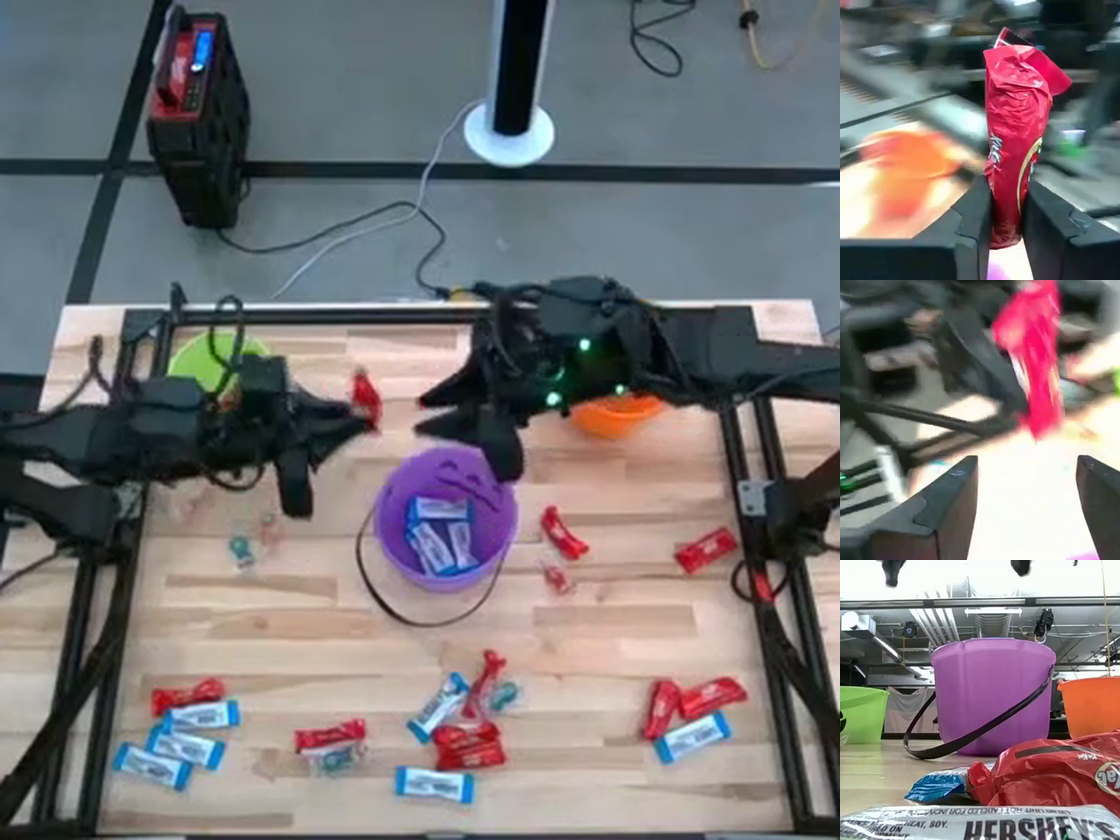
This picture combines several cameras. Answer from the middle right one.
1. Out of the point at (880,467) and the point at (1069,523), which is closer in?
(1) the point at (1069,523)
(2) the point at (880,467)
1
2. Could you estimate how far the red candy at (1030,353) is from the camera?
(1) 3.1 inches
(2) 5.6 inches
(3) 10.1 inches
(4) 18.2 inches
2
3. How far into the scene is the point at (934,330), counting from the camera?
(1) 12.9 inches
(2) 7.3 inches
2
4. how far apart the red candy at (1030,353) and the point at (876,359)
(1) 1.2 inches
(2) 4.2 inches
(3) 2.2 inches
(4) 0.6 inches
2
